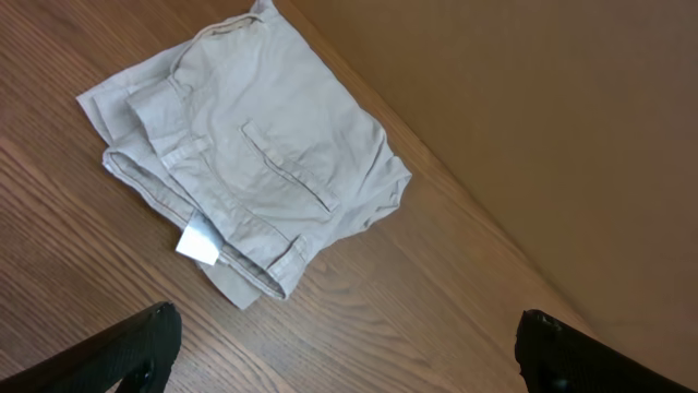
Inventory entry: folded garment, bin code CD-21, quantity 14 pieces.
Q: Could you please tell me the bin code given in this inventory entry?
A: CD-21
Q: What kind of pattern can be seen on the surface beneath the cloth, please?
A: It has a streaky brown wood-grain pattern.
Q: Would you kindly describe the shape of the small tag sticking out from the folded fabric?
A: The tag is roughly rectangular.
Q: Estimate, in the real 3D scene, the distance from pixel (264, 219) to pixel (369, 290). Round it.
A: Around 7in.
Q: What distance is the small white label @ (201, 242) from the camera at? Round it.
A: 13in, roughly.
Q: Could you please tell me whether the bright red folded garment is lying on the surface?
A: There is a folded garment lying on the surface, but it is pale grey rather than bright red.
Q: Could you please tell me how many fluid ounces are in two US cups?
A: 16 US fluid ounces
